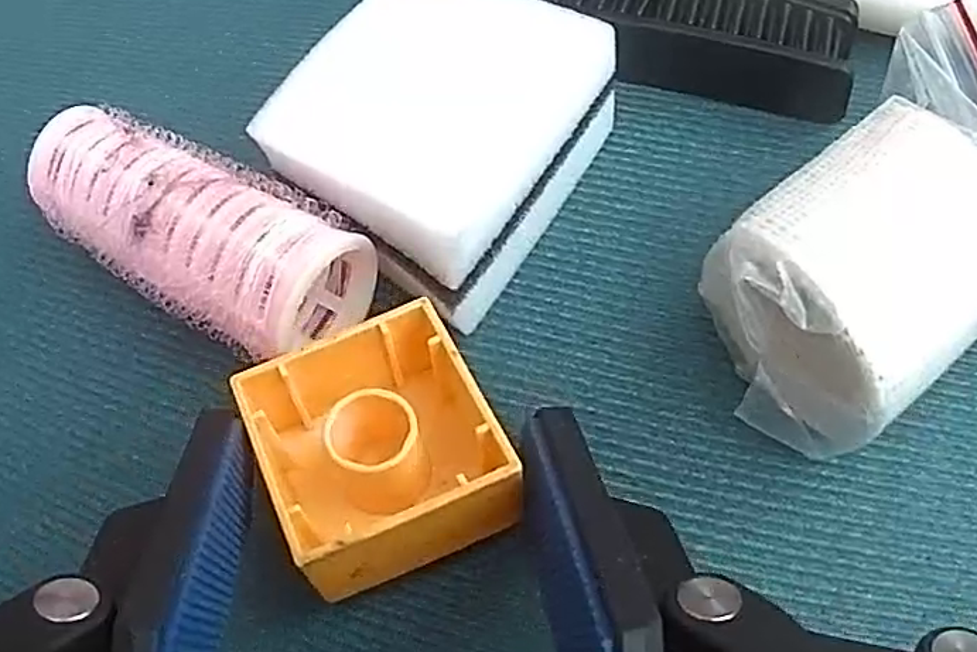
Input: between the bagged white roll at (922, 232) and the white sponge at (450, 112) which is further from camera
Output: the white sponge
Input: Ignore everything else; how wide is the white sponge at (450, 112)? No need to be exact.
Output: 52 mm
